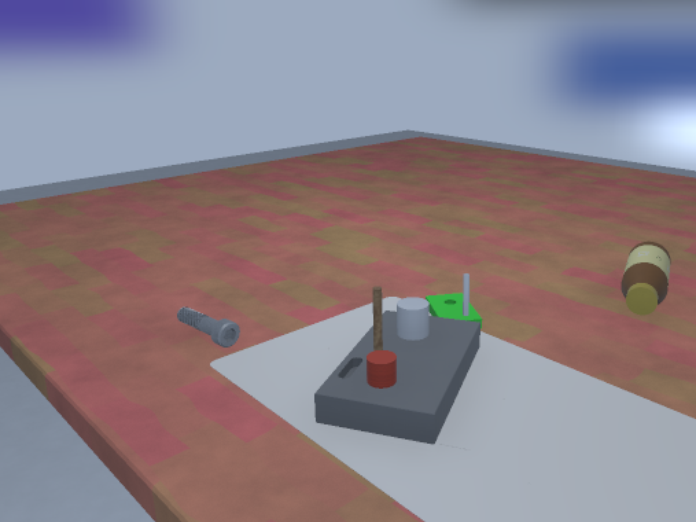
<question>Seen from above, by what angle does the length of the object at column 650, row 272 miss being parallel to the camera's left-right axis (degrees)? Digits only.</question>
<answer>63</answer>
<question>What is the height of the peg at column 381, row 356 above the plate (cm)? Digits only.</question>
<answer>2.0</answer>
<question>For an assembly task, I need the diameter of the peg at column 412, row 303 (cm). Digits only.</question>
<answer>2.8</answer>
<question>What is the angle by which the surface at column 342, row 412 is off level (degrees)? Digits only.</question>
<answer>90</answer>
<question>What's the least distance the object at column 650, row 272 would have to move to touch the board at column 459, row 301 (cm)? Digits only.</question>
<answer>14.9</answer>
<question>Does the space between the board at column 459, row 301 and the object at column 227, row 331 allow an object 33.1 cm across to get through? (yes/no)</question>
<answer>no</answer>
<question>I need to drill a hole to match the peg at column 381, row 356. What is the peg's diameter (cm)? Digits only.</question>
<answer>2.3</answer>
